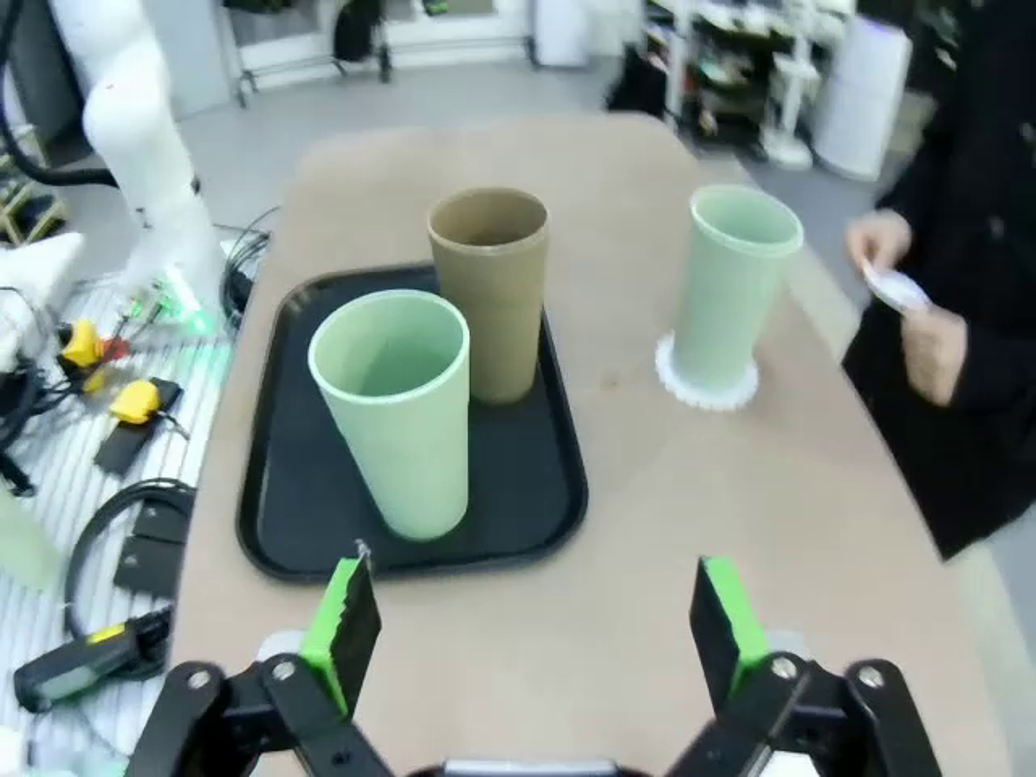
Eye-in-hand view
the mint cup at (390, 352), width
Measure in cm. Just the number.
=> 7.6
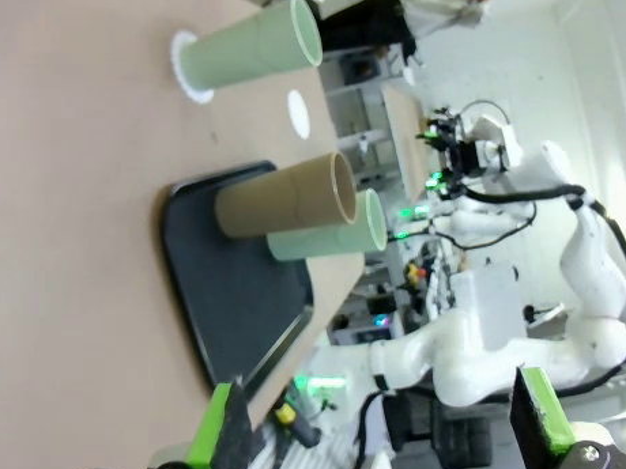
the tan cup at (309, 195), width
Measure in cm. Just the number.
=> 7.0
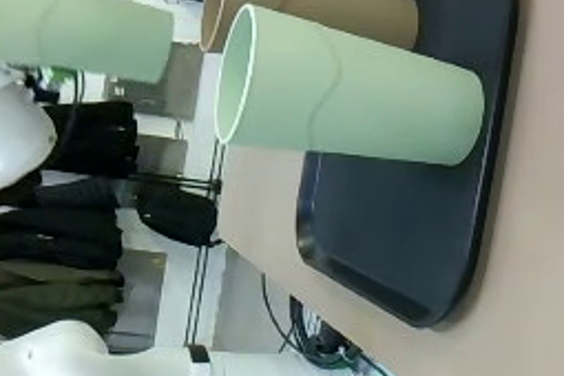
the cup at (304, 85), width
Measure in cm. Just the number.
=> 6.9
